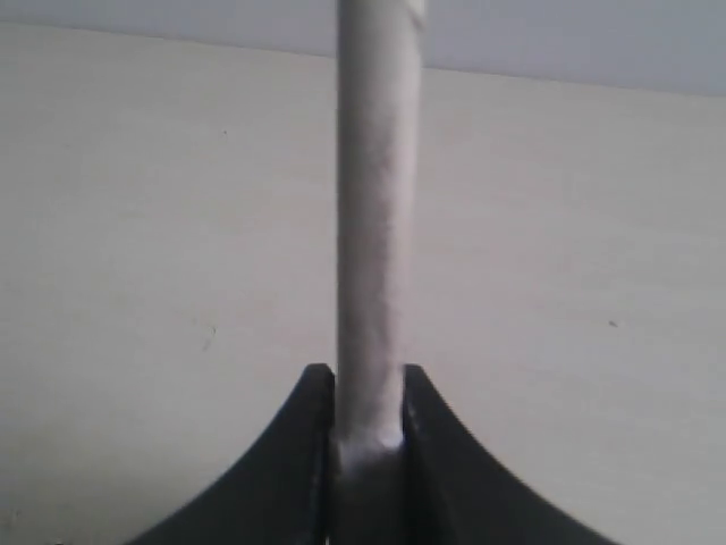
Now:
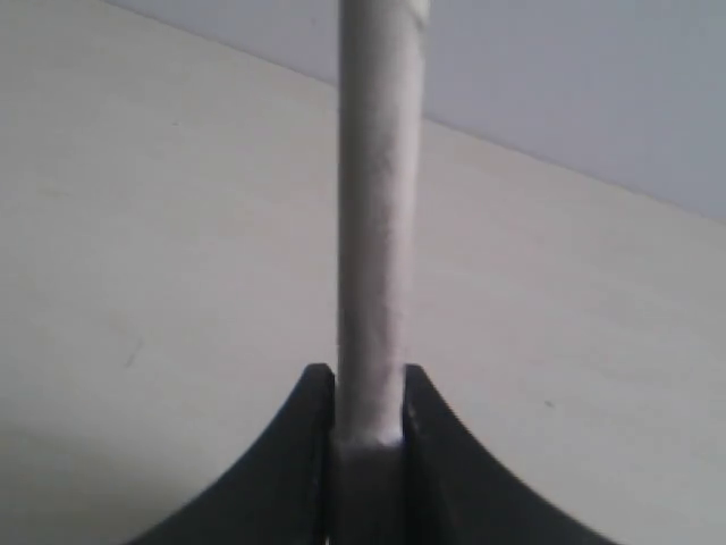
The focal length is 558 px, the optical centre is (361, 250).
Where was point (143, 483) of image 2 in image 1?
[236, 441]
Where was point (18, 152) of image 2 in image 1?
[94, 185]
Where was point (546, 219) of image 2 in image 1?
[599, 143]
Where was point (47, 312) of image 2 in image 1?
[137, 313]
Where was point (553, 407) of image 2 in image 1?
[623, 324]
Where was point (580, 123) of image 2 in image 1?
[620, 37]
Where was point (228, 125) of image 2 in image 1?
[269, 122]
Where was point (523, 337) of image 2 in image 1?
[585, 263]
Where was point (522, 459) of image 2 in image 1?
[594, 377]
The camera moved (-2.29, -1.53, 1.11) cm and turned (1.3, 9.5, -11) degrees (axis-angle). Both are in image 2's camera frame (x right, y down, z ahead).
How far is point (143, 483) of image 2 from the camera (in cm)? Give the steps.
Match in image 1: (236, 441)
Lens distortion: small
Corrected for the turn = (236, 441) rotated by (-1.3, -9.5, 11) degrees = (94, 428)
Parallax in y = 428 - 483 = -55 px
Pixels from centre = 428 - 250 = 178 px
Depth = (focal length * move down - pixels from centre * move ahead) / parallax = (558 * (-1.53) - 178 * 1.11) / (-55) = (-853.74 - 197.58) / (-55) = -1051.32 / (-55) = 19.1 cm
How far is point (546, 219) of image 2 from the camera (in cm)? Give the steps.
Match in image 1: (599, 143)
Lens distortion: small
Corrected for the turn = (599, 143) rotated by (-1.3, -9.5, 11) degrees = (509, 198)
Parallax in x = 509 - 546 = -37 px
Pixels from centre = 509 - 361 = 148 px
Depth = (focal length * move right - pixels from centre * move ahead) / parallax = (558 * (-2.29) - 148 * 1.11) / (-37) = (-1277.82 - 164.28) / (-37) = -1442.1 / (-37) = 39.0 cm
